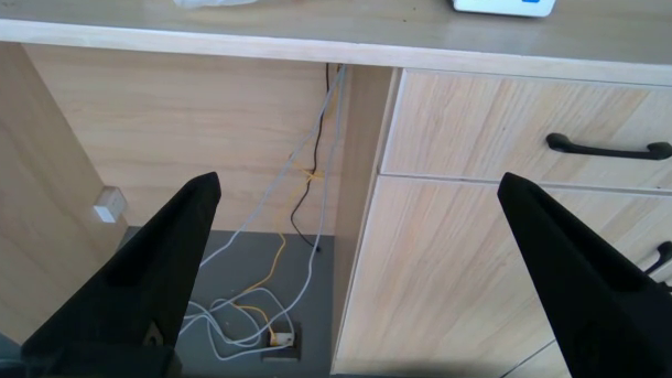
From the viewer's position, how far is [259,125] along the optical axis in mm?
1045

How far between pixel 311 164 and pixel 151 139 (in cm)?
48.5

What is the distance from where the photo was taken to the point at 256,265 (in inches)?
51.65

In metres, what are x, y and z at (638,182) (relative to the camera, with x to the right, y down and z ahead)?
(0.347, -0.008, 0.415)

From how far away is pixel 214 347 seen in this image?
3.736ft

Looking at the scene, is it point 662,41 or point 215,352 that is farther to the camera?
point 215,352

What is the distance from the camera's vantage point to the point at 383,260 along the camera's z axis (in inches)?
21.17

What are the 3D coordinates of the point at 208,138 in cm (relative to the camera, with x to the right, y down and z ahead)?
(-37.3, -14.8, 109.1)

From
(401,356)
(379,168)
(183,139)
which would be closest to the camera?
(379,168)

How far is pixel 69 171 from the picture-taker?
1.07 metres

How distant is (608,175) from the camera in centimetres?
41.4

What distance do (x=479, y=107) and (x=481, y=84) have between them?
0.03 meters

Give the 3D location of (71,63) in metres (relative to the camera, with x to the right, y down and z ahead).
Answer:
(-0.664, -0.316, 0.932)

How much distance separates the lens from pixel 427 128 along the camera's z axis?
0.39 metres

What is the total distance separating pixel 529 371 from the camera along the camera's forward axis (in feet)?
2.84

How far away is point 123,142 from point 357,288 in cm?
89.7

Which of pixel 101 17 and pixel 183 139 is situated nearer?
pixel 101 17

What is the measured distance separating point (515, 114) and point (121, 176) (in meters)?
1.24

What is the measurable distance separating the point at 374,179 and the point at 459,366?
670mm

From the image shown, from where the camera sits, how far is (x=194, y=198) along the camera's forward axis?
0.351ft

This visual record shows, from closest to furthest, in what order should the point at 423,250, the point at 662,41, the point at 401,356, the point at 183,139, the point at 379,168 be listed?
the point at 662,41 < the point at 379,168 < the point at 423,250 < the point at 401,356 < the point at 183,139

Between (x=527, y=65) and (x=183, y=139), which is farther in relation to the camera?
(x=183, y=139)

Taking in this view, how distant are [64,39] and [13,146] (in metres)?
0.77
